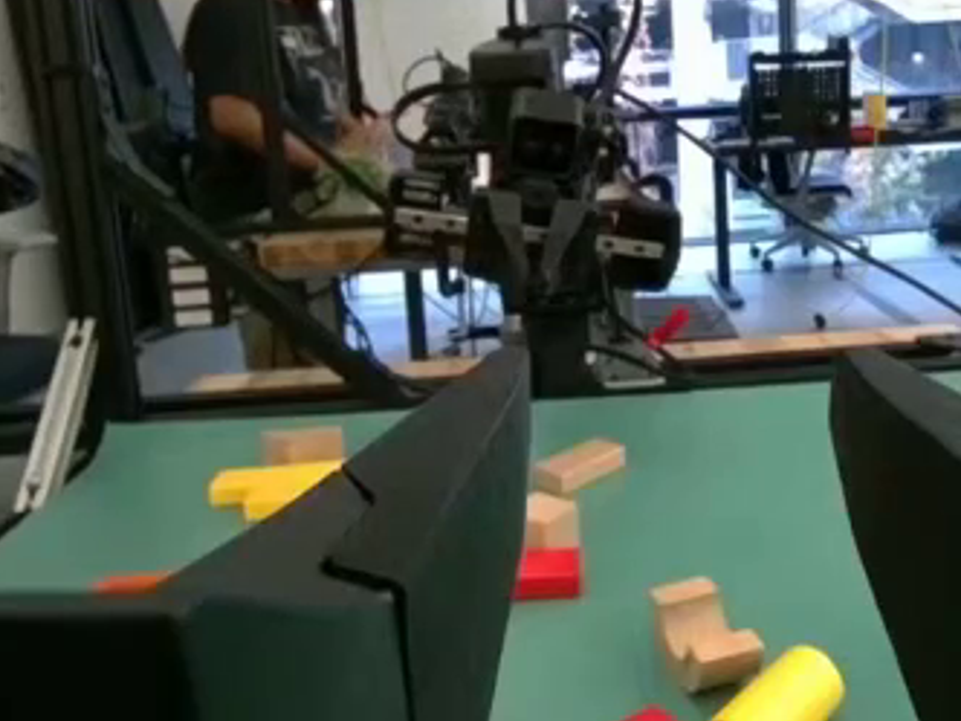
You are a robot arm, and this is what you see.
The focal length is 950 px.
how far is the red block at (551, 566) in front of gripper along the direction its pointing 316 mm.
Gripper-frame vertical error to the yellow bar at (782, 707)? Down by 240 mm.
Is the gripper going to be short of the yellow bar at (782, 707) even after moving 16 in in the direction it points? Nope.
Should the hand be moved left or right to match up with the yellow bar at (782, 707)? Right.
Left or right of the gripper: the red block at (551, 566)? Left.
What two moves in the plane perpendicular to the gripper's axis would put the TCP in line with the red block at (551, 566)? Left by 45 mm, down by 282 mm.
